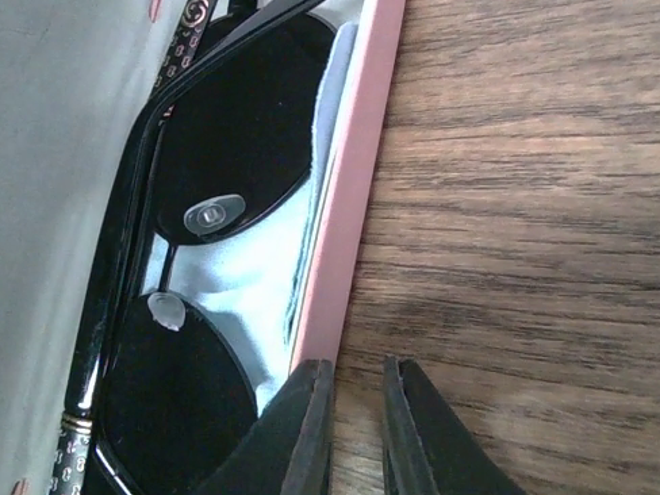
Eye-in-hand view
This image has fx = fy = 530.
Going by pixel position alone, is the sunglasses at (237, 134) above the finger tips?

yes

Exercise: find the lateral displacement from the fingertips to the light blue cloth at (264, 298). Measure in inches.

0.8 in left

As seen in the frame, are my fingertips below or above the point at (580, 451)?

above

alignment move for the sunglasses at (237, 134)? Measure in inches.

1.1 in left, 1.4 in up

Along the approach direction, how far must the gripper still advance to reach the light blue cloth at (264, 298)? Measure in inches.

about 0.9 in

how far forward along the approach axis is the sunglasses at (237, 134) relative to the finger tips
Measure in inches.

about 1.7 in

